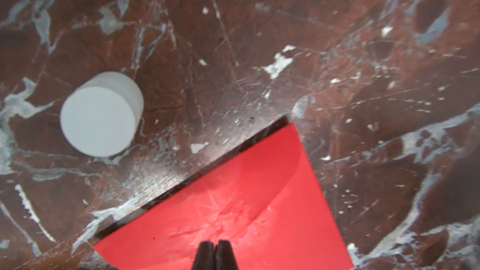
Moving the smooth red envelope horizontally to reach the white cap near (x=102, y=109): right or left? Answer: left
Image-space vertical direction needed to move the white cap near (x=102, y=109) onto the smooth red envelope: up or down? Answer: down
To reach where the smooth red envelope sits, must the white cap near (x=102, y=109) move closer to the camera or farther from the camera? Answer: farther
